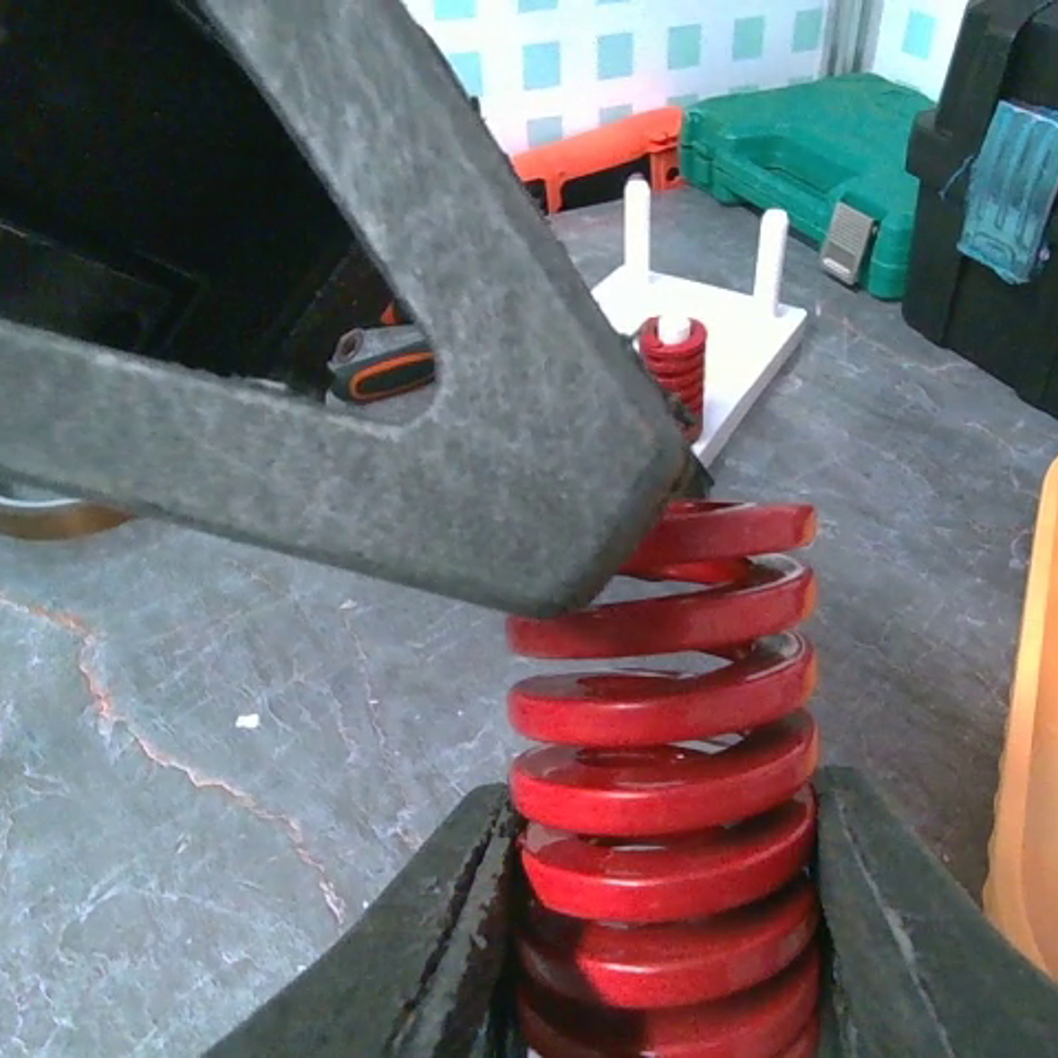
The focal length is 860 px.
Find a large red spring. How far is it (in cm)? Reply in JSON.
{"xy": [668, 935], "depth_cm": 7.6}
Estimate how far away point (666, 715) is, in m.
0.078
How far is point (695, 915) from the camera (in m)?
0.075
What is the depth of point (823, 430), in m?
0.426
